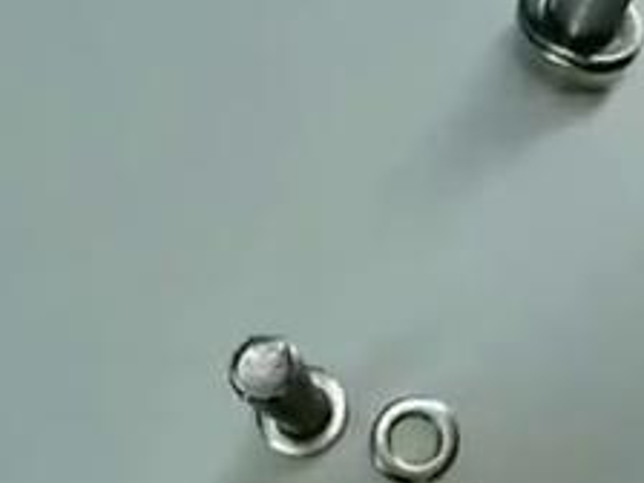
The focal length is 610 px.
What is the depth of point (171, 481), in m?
0.129
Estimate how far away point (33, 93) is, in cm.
15.9
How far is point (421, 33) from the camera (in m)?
0.158
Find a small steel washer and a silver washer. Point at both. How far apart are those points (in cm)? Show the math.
Small steel washer: at (409, 409), depth ~ 13.0 cm
Silver washer: at (277, 438), depth ~ 12.9 cm
Offset across the image ~ 2.9 cm
Depth offset = 13.0 - 12.9 = 0.1 cm
Distance = sqrt(offset across the image**2 + depth offset**2) = sqrt(2.9**2 + 0.1**2) = 2.9 cm
